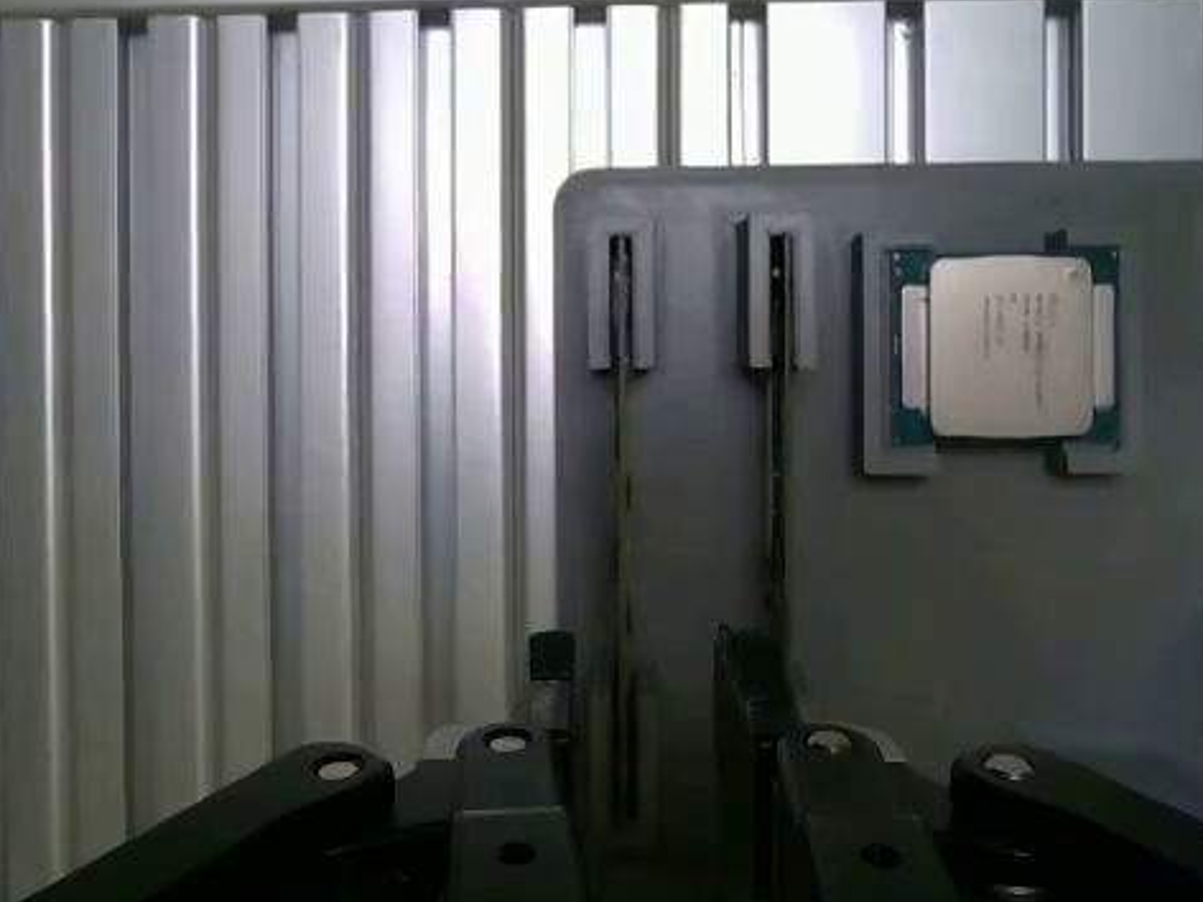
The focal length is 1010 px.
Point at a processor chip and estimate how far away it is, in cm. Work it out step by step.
Pixel: (1015, 355)
Edge pixels: (1014, 256), (1014, 439)
Size in the image = 439 - 256 = 183 px
Real size ~ 4.2 cm
Depth = focal length * real size / size in the image = 1010 * 4.2 / 183 = 23.2 cm
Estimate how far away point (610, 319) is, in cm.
22.8
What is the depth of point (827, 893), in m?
0.077
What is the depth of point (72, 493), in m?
0.264
